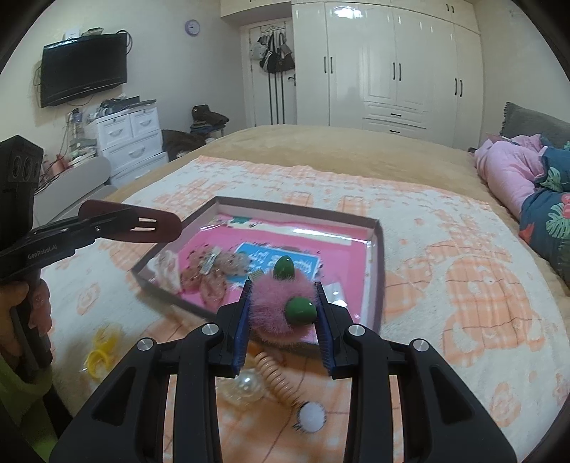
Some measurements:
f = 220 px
Q: I'm trying to figure out how much farther back the surface at <198, 125> is than the surface at <417, 147>. Any idea, in feet?
A: 3.4 ft
Q: Camera distance of the surface at <398, 102>, in feet?
A: 6.3 ft
Q: Say the depth of the surface at <386, 116>. (in feet)
A: 6.8 ft
Q: State how much farther from the camera the surface at <145, 136> is than the surface at <245, 142>. (in feet)
A: 0.9 ft
Q: Checking: how far is the surface at <268, 227> from my camera right now, in feet?
A: 1.2 ft
